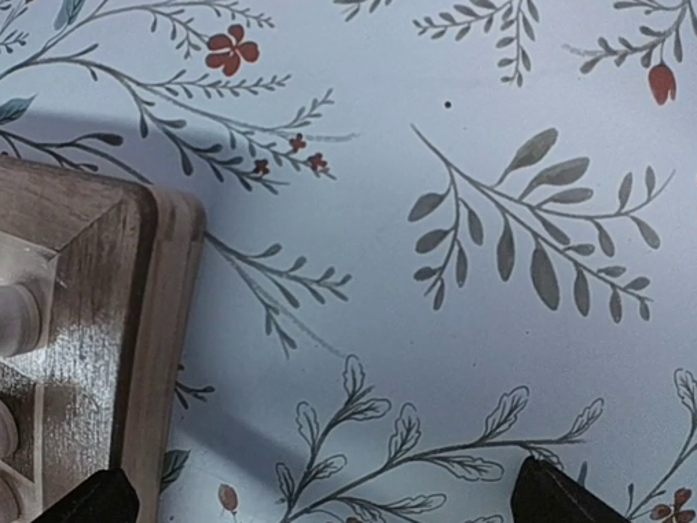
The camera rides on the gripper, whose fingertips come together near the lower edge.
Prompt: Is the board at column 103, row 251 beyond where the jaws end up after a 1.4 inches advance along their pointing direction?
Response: No

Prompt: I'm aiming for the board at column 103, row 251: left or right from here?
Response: Left

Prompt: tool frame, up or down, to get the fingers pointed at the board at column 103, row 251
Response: Up

